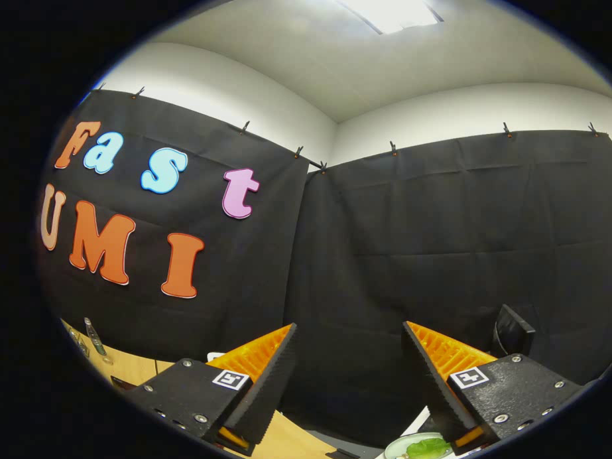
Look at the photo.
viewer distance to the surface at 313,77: 161.6 centimeters
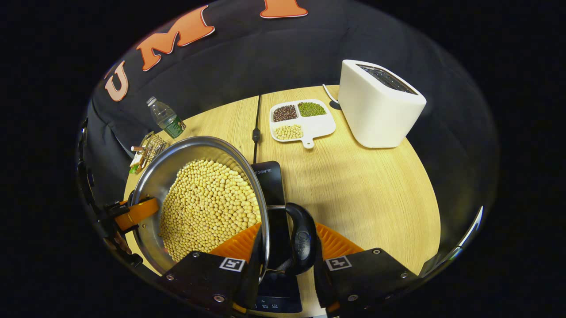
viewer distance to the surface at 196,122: 45.6 centimeters
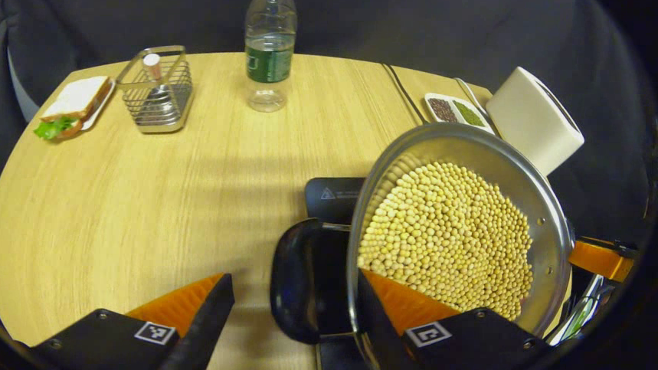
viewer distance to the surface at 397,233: 20.0 centimeters
